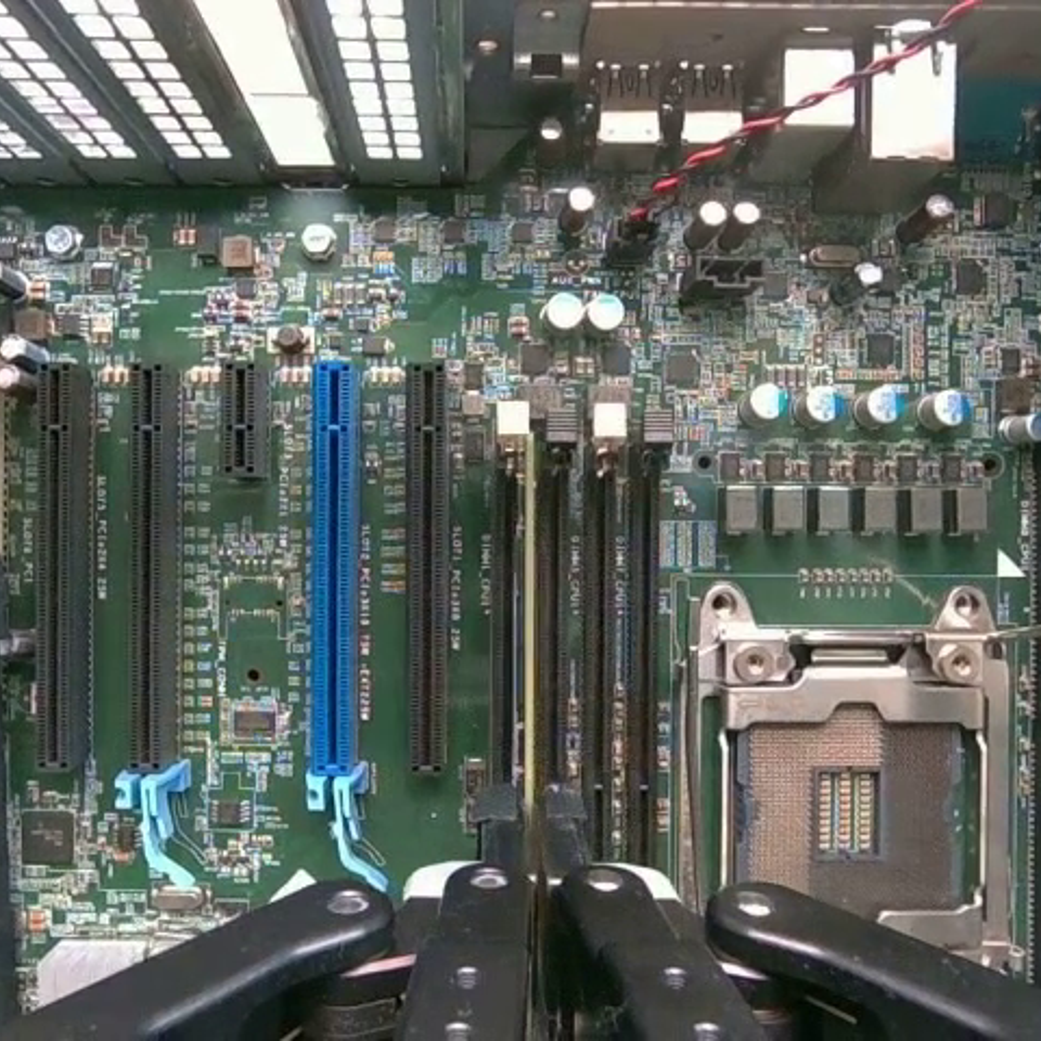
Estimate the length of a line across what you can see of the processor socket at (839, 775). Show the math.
Real span: about 6.8 cm
Opposite edges: (718, 774), (1009, 777)
Span in the image = sqrt((1009 - 718)^2 + (777 - 774)^2) = 291 px
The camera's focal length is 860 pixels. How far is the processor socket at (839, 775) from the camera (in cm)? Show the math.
Depth = focal length * real span / span in the image = 860 * 6.8 / 291 = 20.1 cm
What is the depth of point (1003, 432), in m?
0.196
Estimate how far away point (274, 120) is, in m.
0.168
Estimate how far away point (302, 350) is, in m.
0.196
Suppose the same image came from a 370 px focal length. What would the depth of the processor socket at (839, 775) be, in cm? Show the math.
Depth = focal length * real span / span in the image = 370 * 6.8 / 291 = 8.6 cm
